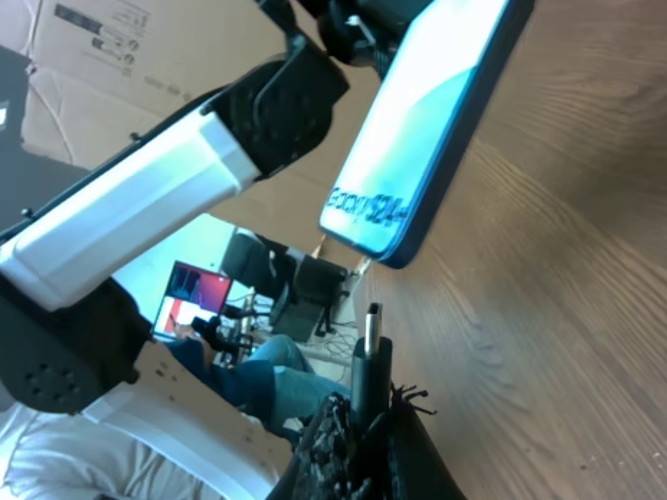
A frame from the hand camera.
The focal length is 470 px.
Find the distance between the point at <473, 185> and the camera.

Approximately 25.7in.

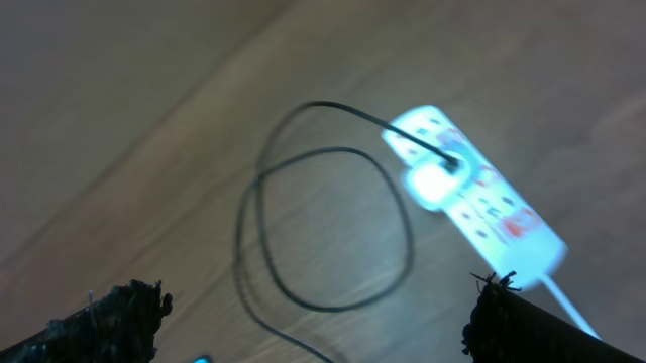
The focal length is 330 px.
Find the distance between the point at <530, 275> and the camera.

Approximately 11.8in.

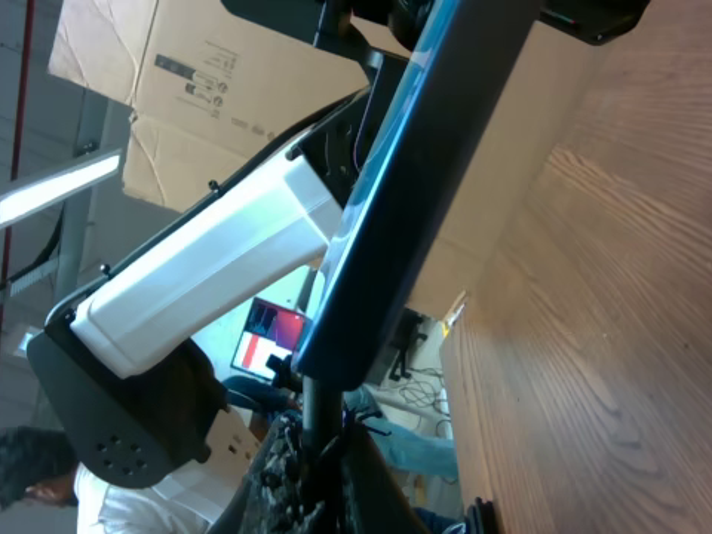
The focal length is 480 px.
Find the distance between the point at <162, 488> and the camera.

Approximately 12.6in.

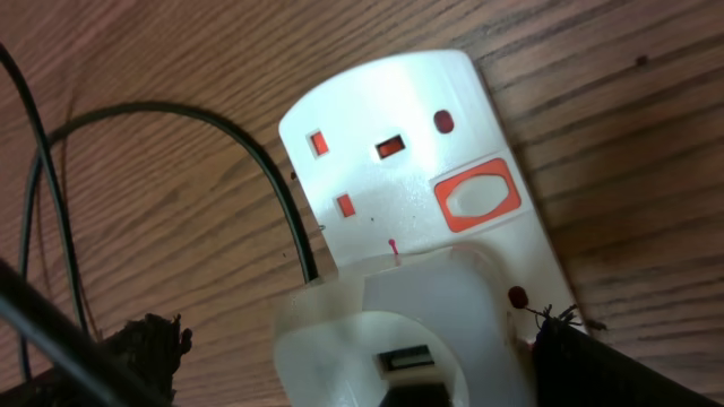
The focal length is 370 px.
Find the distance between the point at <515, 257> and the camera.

Approximately 4.1in.

